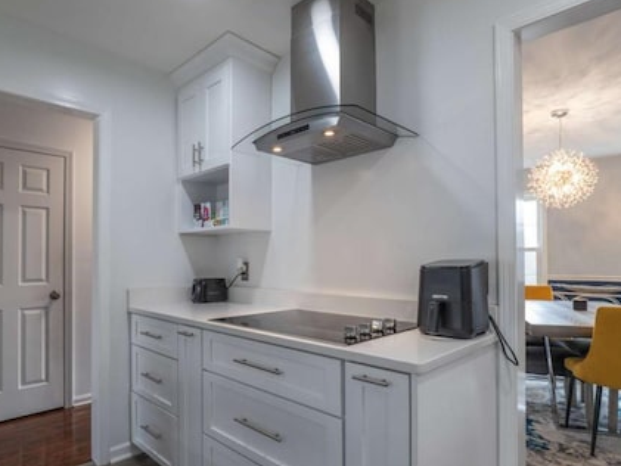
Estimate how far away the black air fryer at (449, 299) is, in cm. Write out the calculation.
Edges: (453, 259), (453, 338)
Real span ≈ 27.1 cm
Apparent span = 338 - 259 = 79 px
Focal length ≈ 390 px
Distance from the camera = focal length * real span / apparent span = 390 * 27.1 / 79 = 133.8 cm
